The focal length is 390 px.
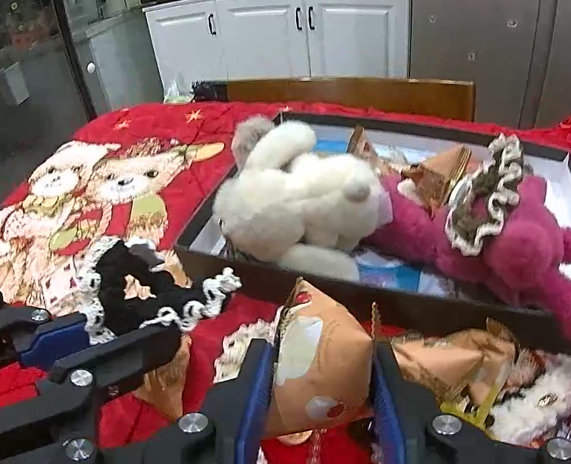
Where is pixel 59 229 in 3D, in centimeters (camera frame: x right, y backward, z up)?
(-24.7, -36.7, 0.5)

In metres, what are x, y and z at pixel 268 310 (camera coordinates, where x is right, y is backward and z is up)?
(-0.012, -0.261, -0.054)

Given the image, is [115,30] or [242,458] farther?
[115,30]

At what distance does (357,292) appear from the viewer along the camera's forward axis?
22.1 cm

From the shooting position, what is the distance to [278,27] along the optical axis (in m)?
1.539

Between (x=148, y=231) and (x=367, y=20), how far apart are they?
143.4cm

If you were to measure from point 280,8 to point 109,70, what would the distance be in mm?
994

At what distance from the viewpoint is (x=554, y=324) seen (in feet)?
0.587

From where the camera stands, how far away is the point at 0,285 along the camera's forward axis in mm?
316

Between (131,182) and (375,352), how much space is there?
0.374 meters

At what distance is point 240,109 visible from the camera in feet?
1.644

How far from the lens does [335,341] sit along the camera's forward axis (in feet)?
0.306

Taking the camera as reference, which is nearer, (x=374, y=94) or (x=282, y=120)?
(x=282, y=120)

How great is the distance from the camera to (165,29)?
1711mm

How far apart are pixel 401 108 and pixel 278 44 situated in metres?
1.276

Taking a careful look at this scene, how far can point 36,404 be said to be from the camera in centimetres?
8.0

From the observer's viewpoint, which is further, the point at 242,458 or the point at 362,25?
the point at 362,25

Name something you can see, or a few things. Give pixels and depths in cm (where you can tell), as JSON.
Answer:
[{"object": "magenta plush", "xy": [519, 247], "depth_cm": 15.8}, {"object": "orange-tan snack packet", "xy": [325, 366], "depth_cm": 9.5}, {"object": "white plush", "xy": [300, 204], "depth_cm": 22.7}, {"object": "scrunchie", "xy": [138, 282]}]
